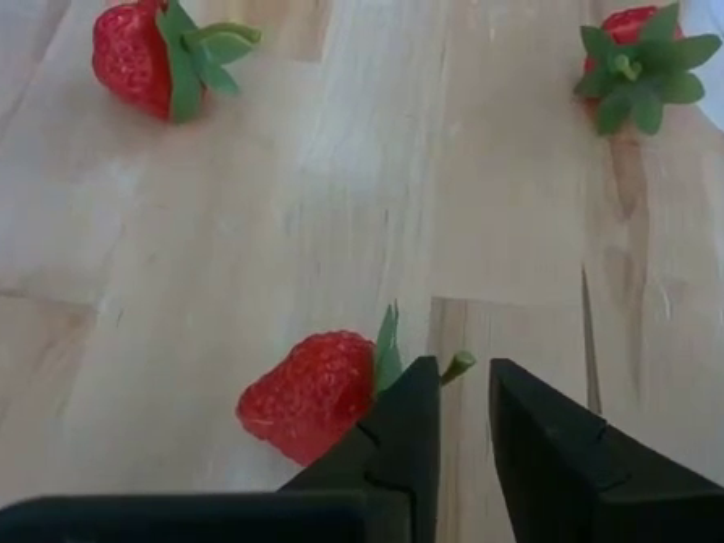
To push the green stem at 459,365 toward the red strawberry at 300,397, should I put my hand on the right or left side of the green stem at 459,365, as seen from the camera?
Right
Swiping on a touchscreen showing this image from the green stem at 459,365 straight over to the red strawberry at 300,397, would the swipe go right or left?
Left
